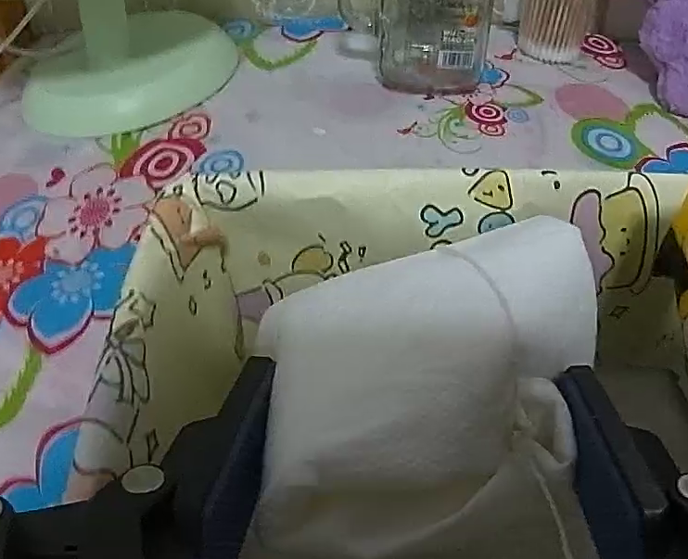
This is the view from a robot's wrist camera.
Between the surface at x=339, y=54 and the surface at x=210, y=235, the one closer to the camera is the surface at x=210, y=235.
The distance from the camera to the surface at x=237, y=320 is 17.7 cm.
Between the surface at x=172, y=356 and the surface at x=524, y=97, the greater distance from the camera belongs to the surface at x=524, y=97.
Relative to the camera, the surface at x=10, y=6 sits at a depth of 41.8 cm.
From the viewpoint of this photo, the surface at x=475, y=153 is 32.4 cm away.
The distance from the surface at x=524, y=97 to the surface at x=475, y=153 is 8.2 cm.
